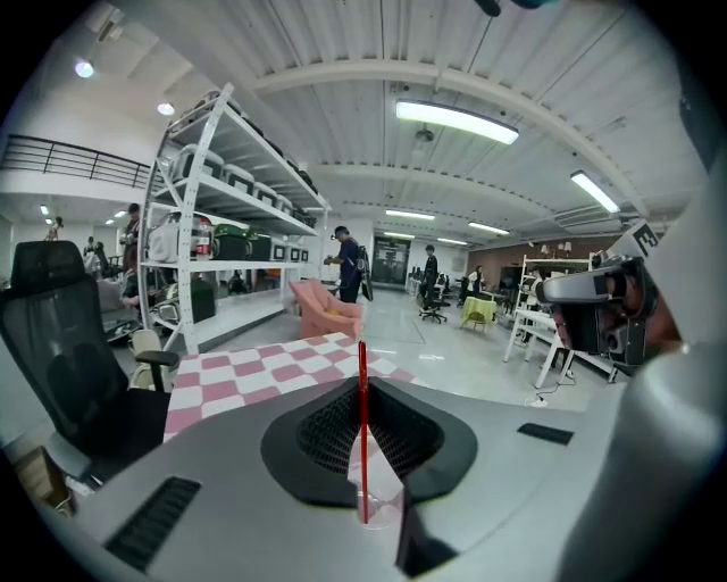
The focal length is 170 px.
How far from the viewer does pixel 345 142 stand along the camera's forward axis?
6.794 feet

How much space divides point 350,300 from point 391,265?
9.158ft

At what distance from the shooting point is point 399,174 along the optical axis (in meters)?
2.638

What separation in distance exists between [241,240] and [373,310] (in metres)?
3.417

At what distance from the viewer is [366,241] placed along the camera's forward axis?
16.461ft

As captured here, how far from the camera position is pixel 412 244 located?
4.852 m

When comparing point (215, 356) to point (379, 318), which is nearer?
point (215, 356)

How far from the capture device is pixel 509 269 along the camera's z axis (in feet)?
13.002

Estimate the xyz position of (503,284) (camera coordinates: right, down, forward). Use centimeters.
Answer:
(409.2, -23.7, 415.4)

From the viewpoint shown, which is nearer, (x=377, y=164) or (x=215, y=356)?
(x=215, y=356)

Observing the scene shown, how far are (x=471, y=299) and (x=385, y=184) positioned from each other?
9.573ft

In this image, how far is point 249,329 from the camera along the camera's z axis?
191.7 cm

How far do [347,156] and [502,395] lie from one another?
12.940 ft

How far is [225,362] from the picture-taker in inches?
15.88

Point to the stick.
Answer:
(364,426)

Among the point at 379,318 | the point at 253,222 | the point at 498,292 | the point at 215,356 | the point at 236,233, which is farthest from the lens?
the point at 498,292

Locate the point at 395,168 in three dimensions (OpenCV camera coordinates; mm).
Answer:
(590, -2192, 2616)

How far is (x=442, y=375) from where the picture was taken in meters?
1.727
